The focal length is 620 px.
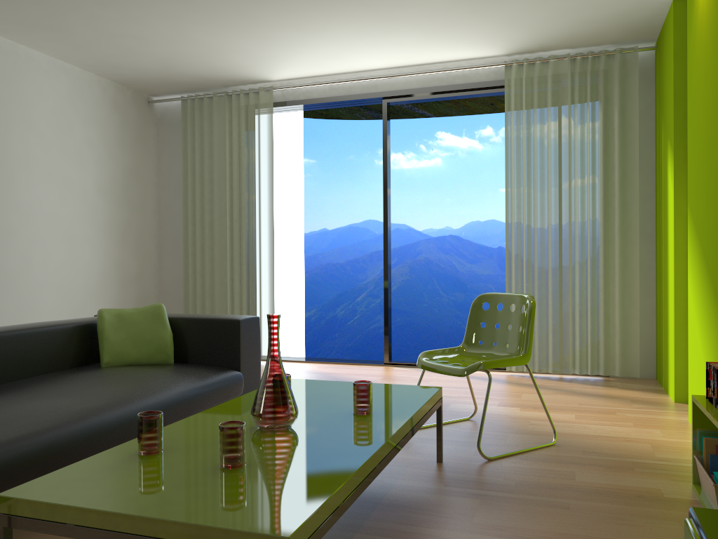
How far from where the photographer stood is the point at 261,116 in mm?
5845

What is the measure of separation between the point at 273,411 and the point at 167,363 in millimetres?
1543

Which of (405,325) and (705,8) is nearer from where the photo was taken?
(705,8)

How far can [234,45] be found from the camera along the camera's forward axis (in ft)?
16.0

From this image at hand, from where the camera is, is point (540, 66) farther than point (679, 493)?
Yes

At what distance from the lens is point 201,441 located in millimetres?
2019

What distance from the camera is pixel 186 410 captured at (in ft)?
9.54

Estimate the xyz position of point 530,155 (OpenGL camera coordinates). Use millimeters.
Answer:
(1410, 937, -5114)

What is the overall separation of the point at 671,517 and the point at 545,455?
0.77 m

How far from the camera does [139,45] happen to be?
485cm

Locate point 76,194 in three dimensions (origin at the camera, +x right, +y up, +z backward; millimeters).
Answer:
(-2425, 646, -5330)

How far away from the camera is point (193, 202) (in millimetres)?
6128

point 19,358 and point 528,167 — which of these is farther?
point 528,167

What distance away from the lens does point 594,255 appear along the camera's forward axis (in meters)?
4.95

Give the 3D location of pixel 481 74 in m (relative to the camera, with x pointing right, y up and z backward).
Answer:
(1.05, 1.68, -5.34)

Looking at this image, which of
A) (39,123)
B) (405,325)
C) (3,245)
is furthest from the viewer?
(405,325)

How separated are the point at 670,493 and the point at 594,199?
294cm

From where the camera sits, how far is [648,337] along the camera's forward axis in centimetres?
494

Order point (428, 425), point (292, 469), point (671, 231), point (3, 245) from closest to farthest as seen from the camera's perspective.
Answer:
point (292, 469) < point (428, 425) < point (671, 231) < point (3, 245)

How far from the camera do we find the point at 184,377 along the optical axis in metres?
3.10

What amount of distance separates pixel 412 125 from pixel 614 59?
23.0ft

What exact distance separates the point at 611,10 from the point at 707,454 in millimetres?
3085

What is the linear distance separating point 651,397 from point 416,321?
24.9 ft
